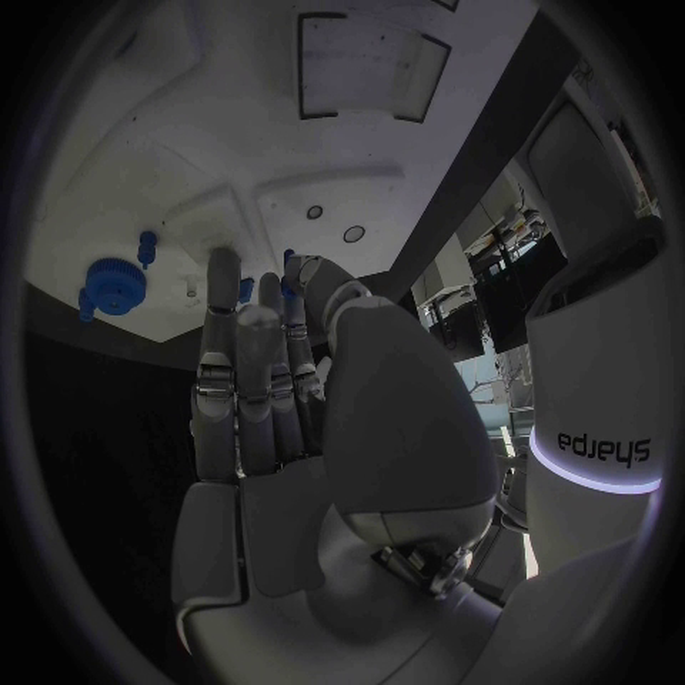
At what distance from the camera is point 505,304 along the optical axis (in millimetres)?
841

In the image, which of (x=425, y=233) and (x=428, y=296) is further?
(x=428, y=296)

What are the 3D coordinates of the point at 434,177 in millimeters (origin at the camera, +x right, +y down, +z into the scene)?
(87, -118, 135)

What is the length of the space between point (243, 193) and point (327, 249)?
0.097 metres

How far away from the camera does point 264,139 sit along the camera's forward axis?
80mm

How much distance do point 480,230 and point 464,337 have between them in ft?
2.643

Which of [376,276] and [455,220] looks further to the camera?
[376,276]

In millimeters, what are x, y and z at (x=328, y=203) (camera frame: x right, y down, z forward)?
(-7, -84, 131)

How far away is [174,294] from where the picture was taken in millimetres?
159

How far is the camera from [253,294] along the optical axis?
213mm

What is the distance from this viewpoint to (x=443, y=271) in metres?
1.244

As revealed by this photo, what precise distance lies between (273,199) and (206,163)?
0.048m

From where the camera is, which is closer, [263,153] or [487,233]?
[263,153]

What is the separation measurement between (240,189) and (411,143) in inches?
4.75

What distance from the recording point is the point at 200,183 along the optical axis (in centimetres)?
8.4

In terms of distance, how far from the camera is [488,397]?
8.839 feet

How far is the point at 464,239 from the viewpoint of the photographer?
879mm
